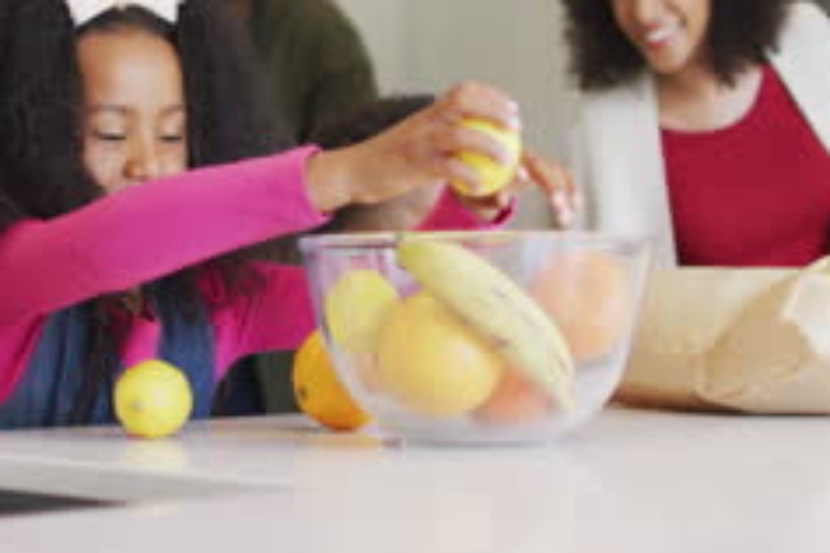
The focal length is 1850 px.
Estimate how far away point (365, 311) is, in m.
0.95
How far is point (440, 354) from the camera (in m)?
0.91
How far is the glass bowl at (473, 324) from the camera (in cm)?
93.2
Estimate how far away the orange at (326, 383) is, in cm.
107.3
